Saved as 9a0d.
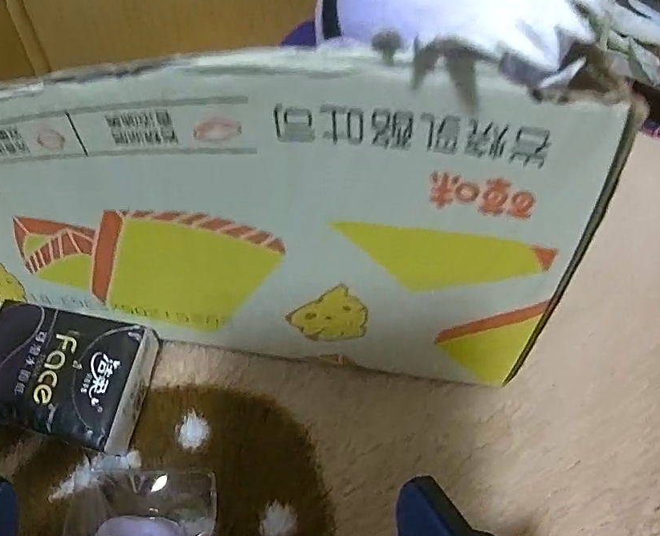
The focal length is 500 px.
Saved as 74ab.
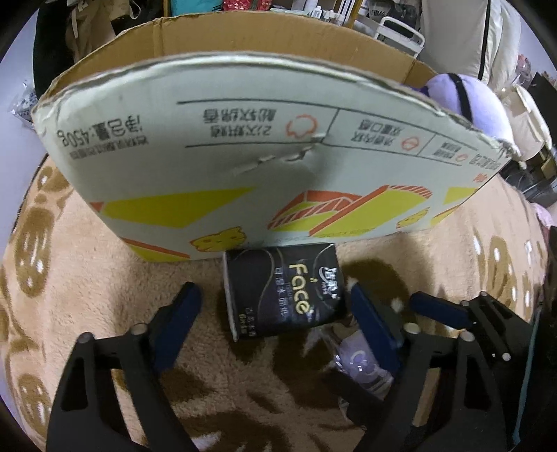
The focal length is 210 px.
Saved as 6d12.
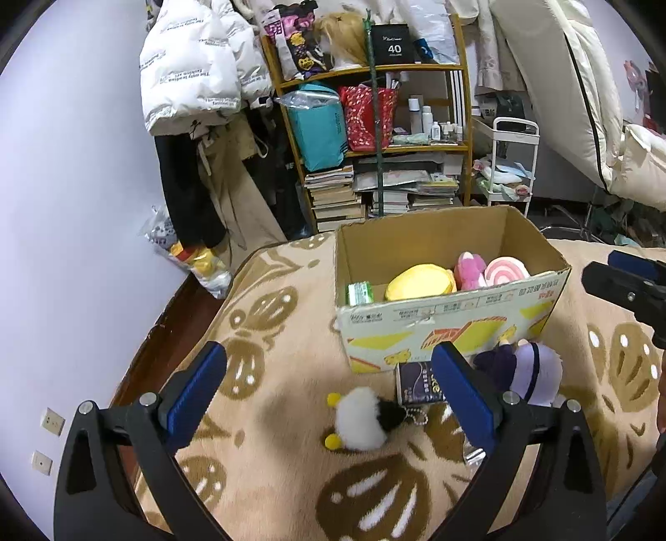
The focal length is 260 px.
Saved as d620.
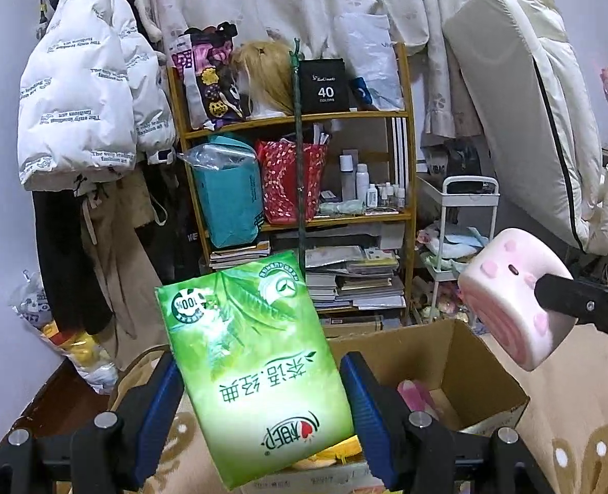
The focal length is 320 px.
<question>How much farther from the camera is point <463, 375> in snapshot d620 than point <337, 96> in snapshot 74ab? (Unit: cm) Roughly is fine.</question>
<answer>26 cm</answer>
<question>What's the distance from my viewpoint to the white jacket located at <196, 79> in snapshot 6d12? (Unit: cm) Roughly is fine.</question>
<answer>45 cm</answer>
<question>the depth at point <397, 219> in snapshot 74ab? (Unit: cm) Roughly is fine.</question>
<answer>12 cm</answer>
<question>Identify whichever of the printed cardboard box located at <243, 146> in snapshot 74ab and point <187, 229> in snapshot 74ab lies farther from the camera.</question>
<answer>point <187, 229> in snapshot 74ab</answer>
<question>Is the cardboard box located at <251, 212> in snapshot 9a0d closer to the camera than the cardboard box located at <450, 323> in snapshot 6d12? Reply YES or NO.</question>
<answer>YES</answer>
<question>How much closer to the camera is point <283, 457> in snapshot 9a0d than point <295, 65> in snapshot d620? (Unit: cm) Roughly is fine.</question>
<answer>65 cm</answer>
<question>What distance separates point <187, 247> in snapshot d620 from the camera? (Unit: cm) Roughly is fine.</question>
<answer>105 cm</answer>
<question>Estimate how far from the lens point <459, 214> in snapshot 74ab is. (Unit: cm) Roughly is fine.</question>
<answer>20 cm</answer>
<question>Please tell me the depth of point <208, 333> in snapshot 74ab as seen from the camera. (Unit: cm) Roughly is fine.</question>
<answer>11 cm</answer>
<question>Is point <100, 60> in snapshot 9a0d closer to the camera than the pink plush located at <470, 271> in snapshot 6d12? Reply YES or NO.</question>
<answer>YES</answer>
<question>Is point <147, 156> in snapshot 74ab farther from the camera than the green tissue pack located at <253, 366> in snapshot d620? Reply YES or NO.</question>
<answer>NO</answer>
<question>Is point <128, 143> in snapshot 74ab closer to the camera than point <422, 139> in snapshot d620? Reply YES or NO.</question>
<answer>YES</answer>
